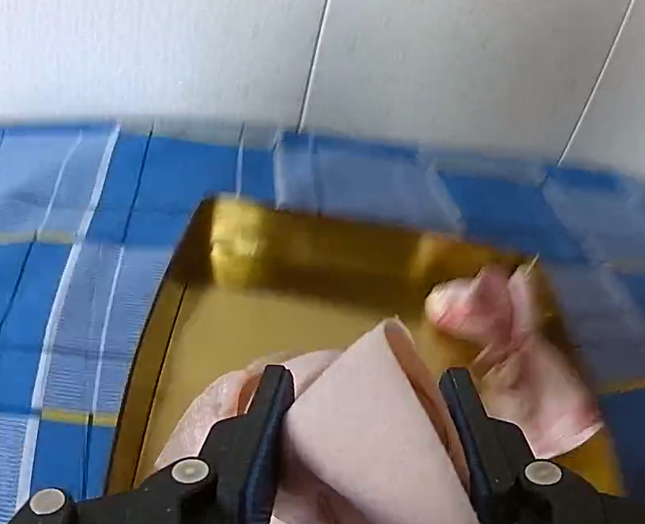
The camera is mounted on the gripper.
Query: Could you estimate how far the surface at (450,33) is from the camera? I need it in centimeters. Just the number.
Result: 46.6
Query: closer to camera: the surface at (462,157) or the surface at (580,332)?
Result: surface at (580,332)
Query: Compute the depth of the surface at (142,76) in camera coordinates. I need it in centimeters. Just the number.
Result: 44.8
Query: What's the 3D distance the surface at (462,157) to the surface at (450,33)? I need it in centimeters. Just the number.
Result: 16.3
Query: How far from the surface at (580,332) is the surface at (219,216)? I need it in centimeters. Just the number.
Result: 33.8
